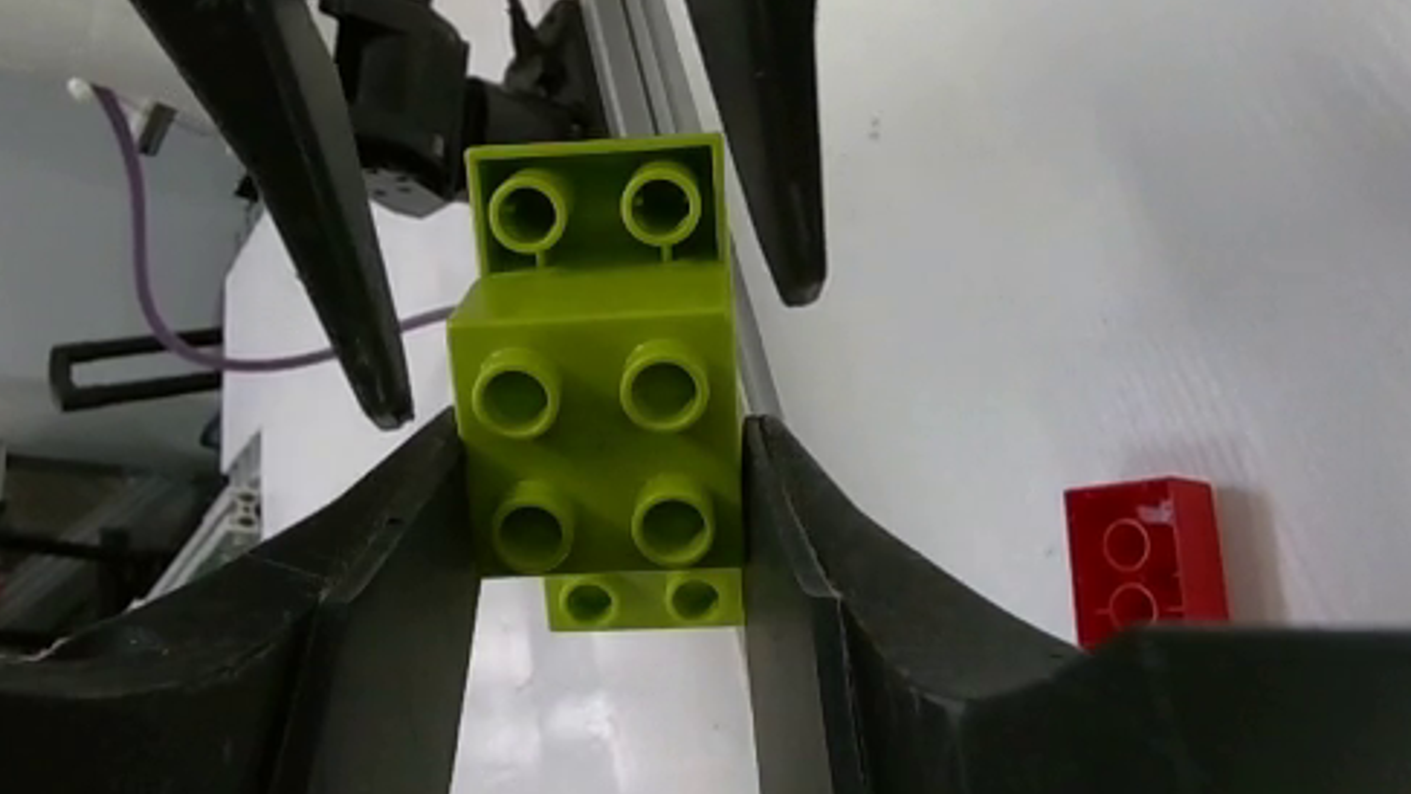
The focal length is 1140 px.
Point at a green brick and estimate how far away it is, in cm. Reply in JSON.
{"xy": [595, 323], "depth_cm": 12.6}
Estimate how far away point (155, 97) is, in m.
0.456
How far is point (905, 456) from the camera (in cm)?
38.0
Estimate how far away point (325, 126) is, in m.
0.156
